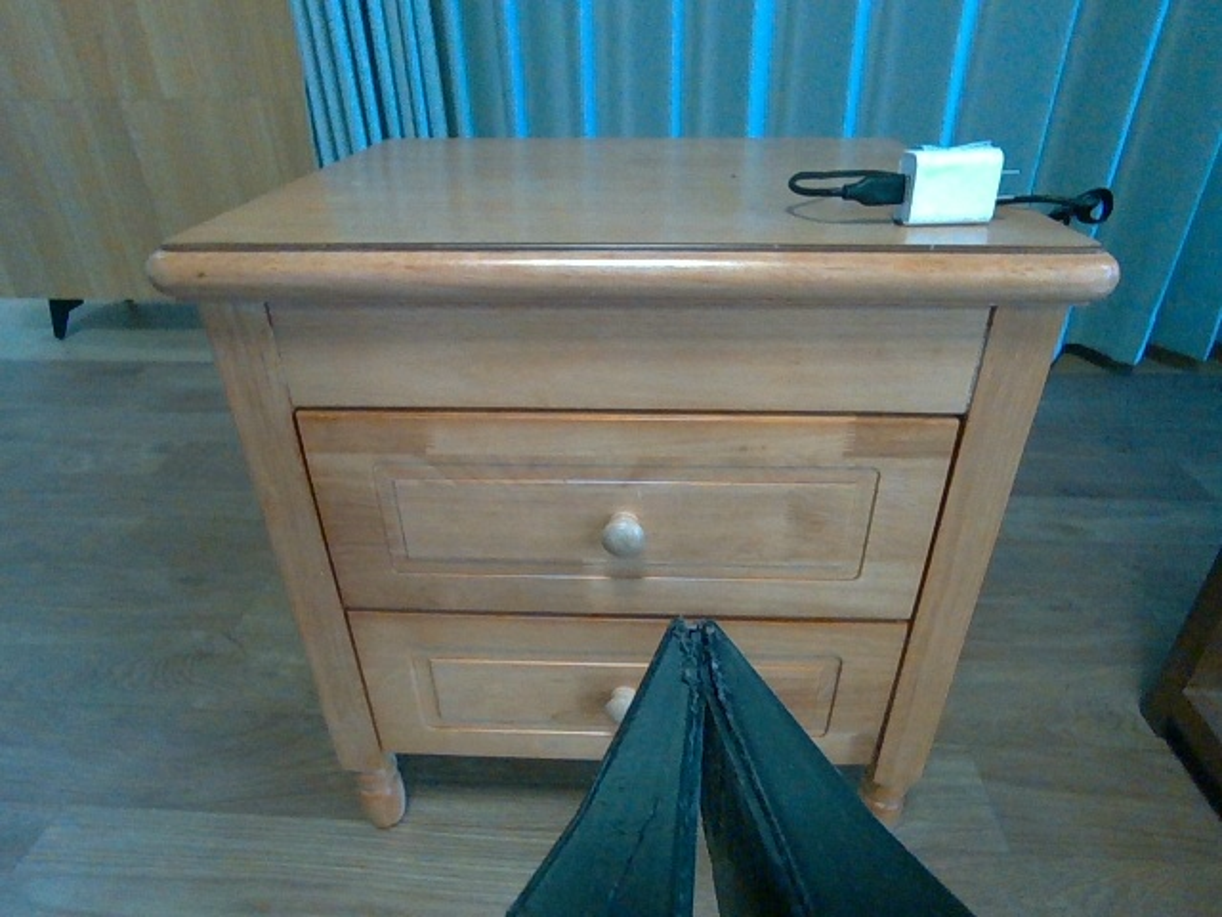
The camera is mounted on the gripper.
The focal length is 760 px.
If the white charger were set centered on the drawer at column 562, row 514, would some of the drawer at column 562, row 514 still show around it when seen from above?
1) no
2) yes
Answer: 2) yes
If you covered the right half of this photo with your hand, would most of the white charger still be visible?
1) yes
2) no
Answer: 2) no
Turning the photo upside down by flipping it top to bottom, on which side would the white charger appear, left or right?
1) left
2) right
Answer: 2) right
